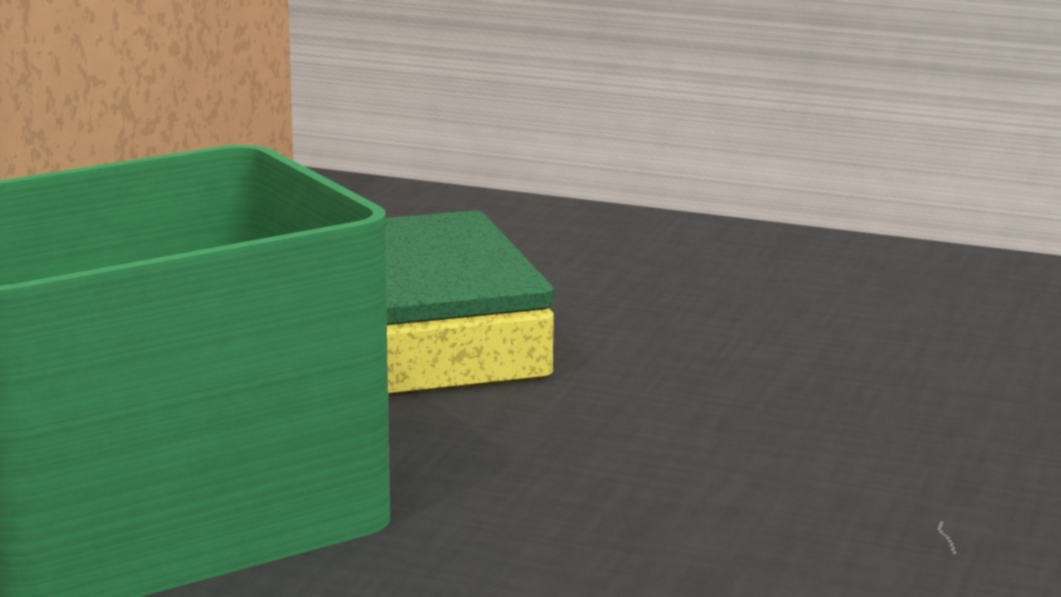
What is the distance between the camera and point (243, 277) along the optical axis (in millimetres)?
412

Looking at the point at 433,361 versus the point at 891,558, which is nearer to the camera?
the point at 891,558

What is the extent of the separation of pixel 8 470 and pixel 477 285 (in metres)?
0.156

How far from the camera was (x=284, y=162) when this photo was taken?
465mm

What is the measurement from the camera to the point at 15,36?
1.639 ft

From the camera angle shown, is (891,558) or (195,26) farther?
(195,26)

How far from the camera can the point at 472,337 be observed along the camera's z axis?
0.520 m

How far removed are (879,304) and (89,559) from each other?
0.261 meters

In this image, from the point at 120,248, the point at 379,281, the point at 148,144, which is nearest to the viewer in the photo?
the point at 379,281

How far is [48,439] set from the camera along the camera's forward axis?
39.9 cm

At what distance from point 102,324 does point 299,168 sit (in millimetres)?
78

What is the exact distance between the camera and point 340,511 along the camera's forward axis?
0.442 meters

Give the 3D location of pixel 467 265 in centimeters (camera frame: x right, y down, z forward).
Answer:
(-1.6, -0.8, 53.7)

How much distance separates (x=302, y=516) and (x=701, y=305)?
182mm

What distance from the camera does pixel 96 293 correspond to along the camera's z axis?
39.5 centimetres

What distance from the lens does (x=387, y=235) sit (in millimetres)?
560

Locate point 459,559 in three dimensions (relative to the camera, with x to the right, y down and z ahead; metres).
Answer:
(-0.015, 0.055, 0.438)

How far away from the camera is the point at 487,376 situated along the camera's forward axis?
52.4cm

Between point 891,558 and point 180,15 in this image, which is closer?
point 891,558

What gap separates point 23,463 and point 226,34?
24.2 cm

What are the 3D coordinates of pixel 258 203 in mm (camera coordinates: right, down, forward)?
(-63, -22, 480)

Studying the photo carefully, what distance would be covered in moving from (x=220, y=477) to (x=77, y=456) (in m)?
0.032

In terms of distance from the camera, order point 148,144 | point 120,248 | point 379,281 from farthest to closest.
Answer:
point 148,144 → point 120,248 → point 379,281
